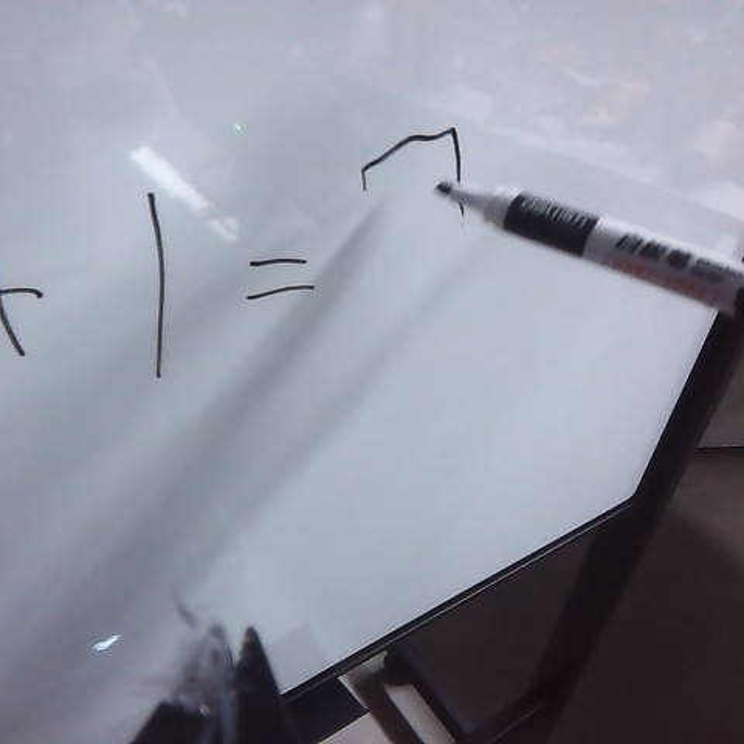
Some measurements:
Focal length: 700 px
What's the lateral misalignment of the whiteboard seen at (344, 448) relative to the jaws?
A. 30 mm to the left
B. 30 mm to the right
B
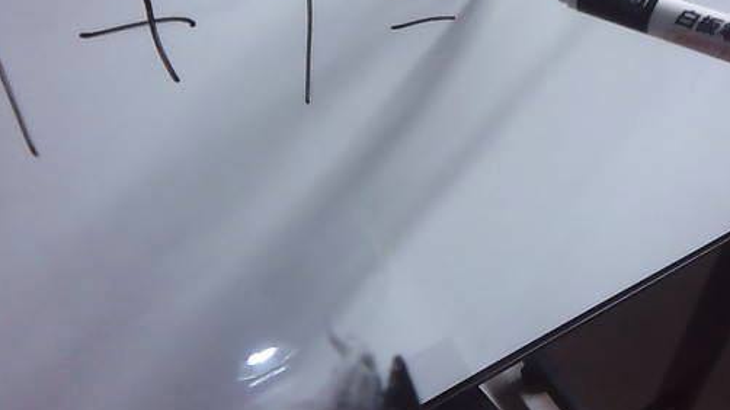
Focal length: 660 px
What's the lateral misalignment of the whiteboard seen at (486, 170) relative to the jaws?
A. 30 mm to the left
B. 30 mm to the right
B
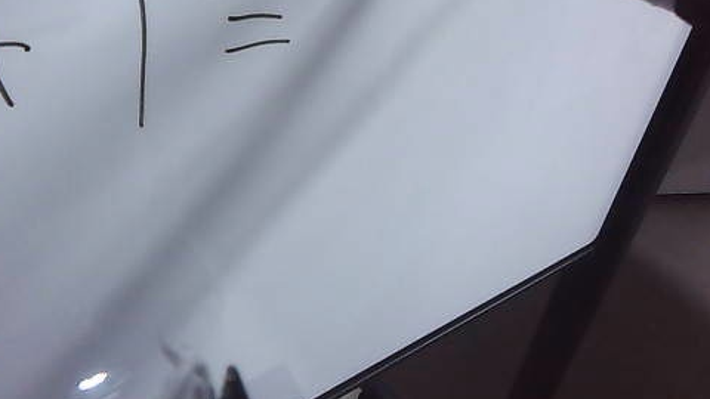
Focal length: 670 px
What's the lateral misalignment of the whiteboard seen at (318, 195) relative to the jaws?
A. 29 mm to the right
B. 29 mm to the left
A
